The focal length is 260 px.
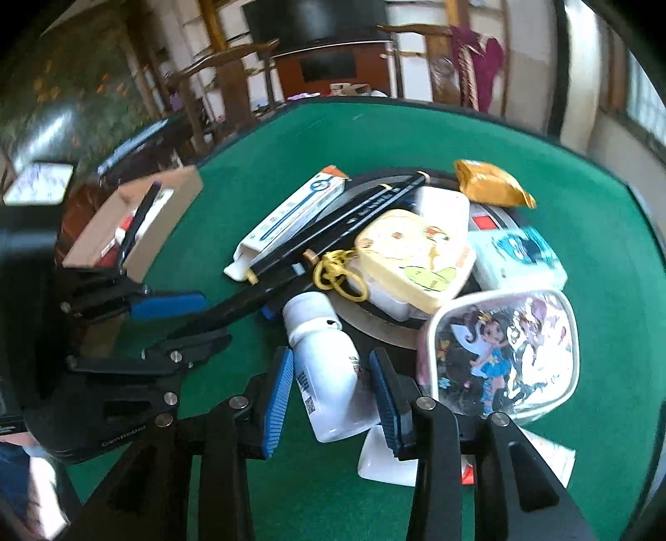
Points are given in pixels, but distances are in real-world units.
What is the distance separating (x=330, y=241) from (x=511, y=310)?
0.129m

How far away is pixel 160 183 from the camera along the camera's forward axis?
26.1cm

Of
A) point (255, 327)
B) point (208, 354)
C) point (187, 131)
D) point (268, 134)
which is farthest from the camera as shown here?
point (187, 131)

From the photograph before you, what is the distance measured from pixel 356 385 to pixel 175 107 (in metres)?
3.507

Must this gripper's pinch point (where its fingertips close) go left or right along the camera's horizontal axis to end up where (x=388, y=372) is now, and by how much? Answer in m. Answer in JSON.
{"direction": "right", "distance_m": 0.022}

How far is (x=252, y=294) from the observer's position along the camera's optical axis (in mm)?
171

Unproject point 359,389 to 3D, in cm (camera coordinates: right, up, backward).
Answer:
(1.3, -4.2, -9.7)

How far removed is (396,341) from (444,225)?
8.0 centimetres

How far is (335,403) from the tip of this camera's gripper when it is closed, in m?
0.038

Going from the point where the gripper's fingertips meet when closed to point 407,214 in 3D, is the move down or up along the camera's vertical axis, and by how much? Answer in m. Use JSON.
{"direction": "up", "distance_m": 0.080}

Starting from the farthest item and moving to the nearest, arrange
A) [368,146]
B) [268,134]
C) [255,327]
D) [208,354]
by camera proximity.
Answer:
[268,134]
[368,146]
[255,327]
[208,354]

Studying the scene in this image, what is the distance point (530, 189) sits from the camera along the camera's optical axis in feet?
0.702

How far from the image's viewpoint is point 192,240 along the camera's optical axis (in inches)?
9.75

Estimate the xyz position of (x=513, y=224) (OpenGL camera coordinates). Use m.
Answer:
(0.169, 0.057, -0.184)

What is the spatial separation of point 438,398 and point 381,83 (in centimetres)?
226.8

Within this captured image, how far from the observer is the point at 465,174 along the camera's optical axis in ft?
0.652

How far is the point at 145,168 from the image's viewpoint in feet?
3.752

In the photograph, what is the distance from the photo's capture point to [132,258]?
199mm

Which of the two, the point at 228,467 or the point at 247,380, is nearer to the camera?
the point at 228,467

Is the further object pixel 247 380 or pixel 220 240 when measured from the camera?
pixel 220 240

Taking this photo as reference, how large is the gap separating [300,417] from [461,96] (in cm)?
115.3

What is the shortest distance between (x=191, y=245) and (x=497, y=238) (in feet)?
0.926

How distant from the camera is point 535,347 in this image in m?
0.095

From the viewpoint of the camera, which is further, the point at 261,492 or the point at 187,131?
the point at 187,131

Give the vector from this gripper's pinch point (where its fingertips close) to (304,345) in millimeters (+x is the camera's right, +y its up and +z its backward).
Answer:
(-12, 9, 14)

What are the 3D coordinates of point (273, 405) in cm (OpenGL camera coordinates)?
(-1.8, -4.0, -7.8)

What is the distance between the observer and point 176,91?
2007 millimetres
